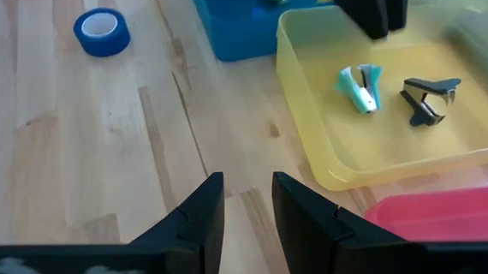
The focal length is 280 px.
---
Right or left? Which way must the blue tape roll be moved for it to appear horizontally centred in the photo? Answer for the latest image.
right
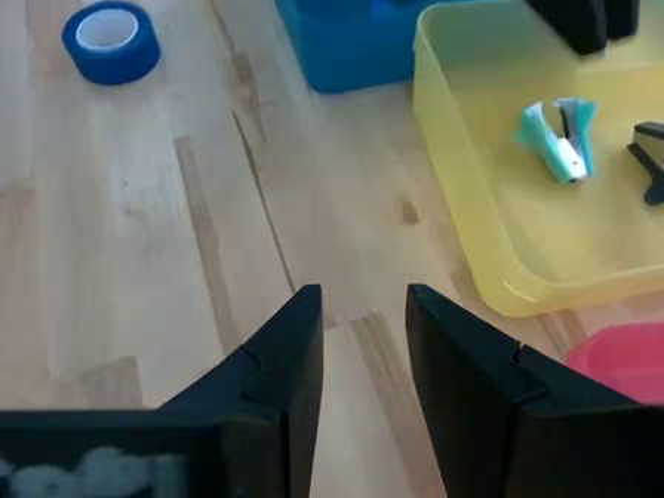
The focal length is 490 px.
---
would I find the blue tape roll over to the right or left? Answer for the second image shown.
left
